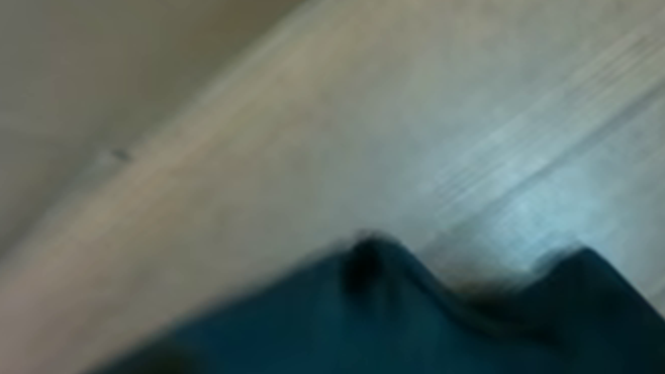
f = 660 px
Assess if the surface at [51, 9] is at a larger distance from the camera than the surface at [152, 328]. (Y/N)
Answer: N
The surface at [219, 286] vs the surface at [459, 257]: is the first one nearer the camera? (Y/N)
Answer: N
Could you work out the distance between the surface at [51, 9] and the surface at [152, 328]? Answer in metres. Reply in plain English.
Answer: The surface at [51, 9] and the surface at [152, 328] sit about 0.199 metres from each other.
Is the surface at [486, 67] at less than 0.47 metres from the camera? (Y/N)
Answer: Y
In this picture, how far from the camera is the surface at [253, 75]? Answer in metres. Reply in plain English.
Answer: The range from the camera to the surface at [253, 75] is 0.428 metres.
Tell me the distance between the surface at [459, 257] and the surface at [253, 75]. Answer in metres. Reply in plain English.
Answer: A string stretched from the surface at [459, 257] to the surface at [253, 75] would measure 0.177 metres.
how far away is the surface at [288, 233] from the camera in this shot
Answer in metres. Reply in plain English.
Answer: The distance between the lens and the surface at [288, 233] is 0.402 metres.
